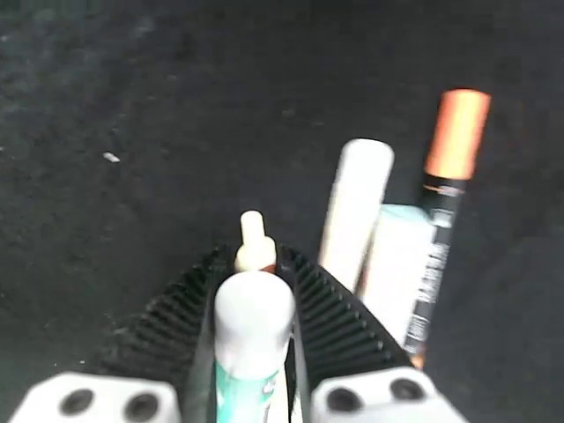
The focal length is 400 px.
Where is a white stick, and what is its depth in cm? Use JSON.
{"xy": [358, 198], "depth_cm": 14.1}
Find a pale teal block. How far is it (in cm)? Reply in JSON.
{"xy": [394, 264], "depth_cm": 13.8}
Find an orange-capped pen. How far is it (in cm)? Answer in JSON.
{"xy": [449, 167], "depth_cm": 13.7}
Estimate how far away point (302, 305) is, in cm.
10.7
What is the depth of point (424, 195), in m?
0.14
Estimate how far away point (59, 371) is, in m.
0.18
